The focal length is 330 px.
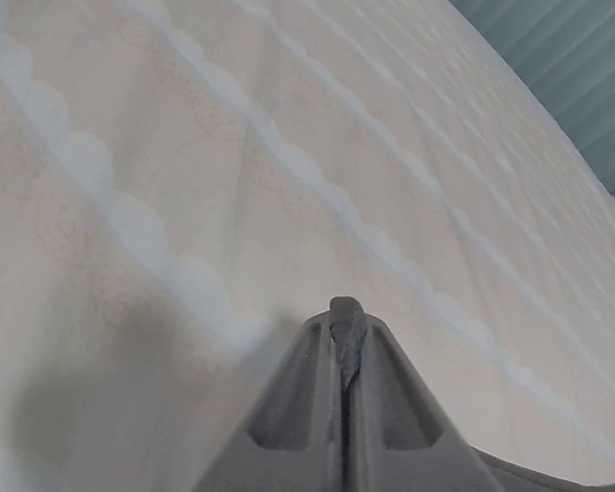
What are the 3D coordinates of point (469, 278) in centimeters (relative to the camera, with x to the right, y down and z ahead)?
(10.0, 2.5, 19.9)

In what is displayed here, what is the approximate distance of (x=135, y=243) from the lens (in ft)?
0.346

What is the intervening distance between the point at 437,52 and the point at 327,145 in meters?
0.325

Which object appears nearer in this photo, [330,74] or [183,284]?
[183,284]

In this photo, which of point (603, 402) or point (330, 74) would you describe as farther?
point (603, 402)

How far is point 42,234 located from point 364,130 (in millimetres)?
177

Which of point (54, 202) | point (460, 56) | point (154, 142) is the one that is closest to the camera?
point (54, 202)

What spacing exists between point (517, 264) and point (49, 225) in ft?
0.963

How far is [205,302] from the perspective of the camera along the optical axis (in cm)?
11.3

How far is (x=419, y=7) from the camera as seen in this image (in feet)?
1.515

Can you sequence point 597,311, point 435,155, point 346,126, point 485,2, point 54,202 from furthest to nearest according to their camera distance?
point 485,2 → point 597,311 → point 435,155 → point 346,126 → point 54,202

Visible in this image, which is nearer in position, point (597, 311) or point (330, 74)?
point (330, 74)

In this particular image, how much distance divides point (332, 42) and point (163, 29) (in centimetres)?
13.8

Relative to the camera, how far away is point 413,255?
7.04 inches

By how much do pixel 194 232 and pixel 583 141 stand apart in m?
1.687

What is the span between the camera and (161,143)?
12.1cm

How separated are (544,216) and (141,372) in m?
0.406

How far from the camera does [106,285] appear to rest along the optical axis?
97 millimetres

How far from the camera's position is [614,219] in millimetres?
708

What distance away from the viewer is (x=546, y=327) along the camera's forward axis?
232 millimetres

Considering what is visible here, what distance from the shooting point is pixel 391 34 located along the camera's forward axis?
307 mm

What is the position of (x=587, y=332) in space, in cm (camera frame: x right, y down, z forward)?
(27.7, 10.8, 27.8)

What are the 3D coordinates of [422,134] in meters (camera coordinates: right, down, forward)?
(0.091, -0.086, 0.242)
